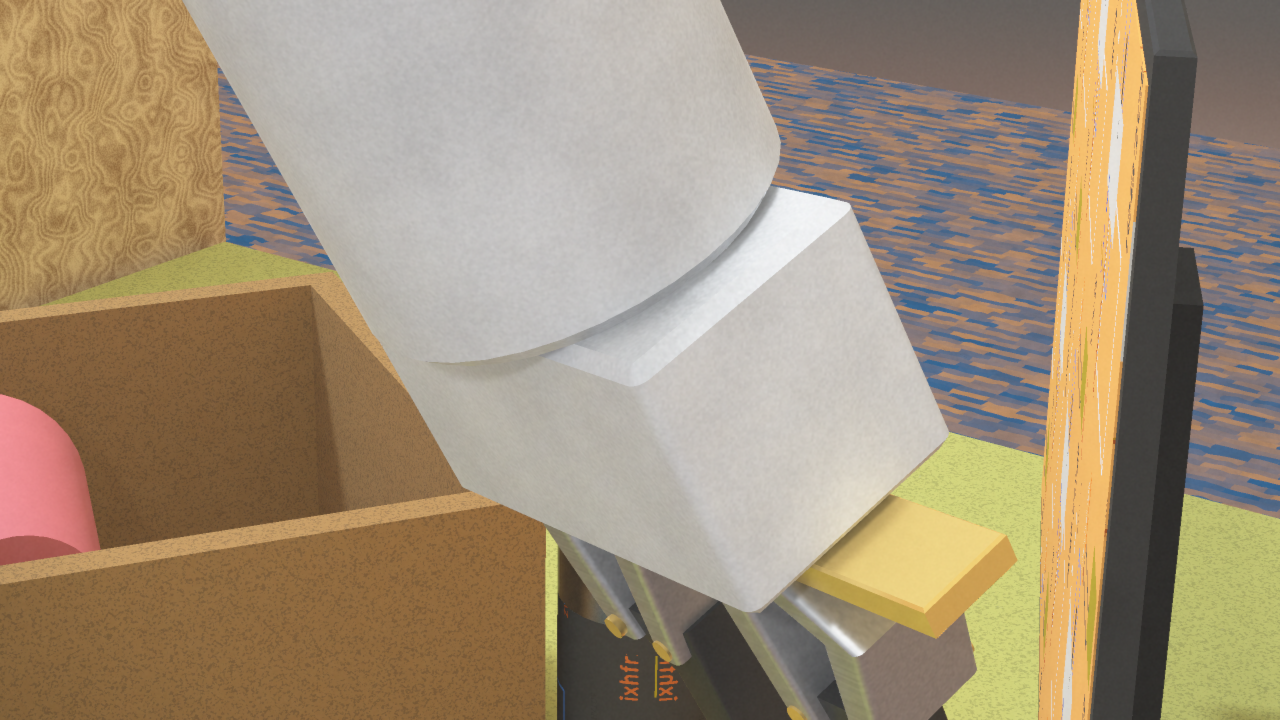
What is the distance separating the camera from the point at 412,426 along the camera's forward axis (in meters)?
0.928

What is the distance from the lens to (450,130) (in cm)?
32.9

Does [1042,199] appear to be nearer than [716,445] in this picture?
No

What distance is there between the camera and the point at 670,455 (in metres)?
0.344

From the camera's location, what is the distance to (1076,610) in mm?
600

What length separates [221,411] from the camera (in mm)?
1047

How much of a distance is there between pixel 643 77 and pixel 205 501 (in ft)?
2.475

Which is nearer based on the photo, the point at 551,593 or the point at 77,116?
the point at 551,593

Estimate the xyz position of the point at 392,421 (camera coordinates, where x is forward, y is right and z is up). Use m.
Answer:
(0.953, -0.098, -0.024)

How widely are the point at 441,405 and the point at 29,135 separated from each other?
115.0cm

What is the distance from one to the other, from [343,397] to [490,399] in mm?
642

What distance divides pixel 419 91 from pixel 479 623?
1.757ft

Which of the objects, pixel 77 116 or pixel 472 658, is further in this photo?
pixel 77 116

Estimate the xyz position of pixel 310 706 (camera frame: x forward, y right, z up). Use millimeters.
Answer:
(829, -113, -119)

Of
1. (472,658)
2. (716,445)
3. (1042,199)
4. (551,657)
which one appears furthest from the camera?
(1042,199)

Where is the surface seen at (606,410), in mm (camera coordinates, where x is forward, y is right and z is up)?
(350, -5, -7)

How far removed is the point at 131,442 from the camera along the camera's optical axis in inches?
40.76

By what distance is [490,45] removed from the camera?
0.324 m

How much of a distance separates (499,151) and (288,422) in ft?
2.445

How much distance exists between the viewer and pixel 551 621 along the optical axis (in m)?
1.121

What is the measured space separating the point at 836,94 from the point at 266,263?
4048mm

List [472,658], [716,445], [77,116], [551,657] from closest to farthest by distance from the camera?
[716,445] < [472,658] < [551,657] < [77,116]

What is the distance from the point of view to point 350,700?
83.5 cm
